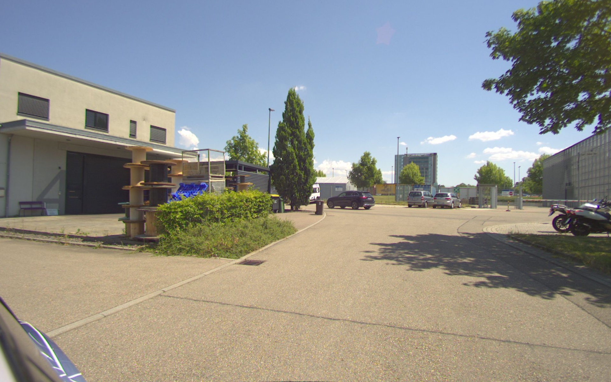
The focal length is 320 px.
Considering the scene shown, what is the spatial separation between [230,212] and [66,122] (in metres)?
18.0

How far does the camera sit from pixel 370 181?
37276 millimetres

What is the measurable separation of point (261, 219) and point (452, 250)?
6.35m

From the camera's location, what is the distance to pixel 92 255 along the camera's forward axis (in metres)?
7.89

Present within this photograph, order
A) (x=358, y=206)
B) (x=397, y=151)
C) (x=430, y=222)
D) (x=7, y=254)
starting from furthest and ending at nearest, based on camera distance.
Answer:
(x=397, y=151) → (x=358, y=206) → (x=430, y=222) → (x=7, y=254)

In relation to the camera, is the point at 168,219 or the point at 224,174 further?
the point at 224,174

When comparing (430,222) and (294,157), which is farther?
(294,157)

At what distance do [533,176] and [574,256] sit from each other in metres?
80.6

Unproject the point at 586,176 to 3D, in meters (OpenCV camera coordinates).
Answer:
(37.78, -1.76, 41.95)

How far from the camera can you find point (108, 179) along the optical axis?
24.0m

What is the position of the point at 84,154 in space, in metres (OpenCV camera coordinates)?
(-15.09, -2.39, 22.14)

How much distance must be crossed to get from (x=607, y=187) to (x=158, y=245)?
47623 millimetres

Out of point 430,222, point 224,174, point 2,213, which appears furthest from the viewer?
point 2,213

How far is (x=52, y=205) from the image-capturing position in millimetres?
20392

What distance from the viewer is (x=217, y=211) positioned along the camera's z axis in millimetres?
9606

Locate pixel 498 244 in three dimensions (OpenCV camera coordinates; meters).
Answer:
(5.62, 1.50, 9.04)

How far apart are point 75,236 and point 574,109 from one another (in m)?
16.6

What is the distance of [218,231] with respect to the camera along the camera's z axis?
8.59m

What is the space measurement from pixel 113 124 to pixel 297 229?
1898 centimetres

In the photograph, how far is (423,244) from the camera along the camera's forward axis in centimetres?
896

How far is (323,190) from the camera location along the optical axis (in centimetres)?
5537

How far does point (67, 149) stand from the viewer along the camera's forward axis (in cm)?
2116

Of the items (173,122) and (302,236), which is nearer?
(302,236)
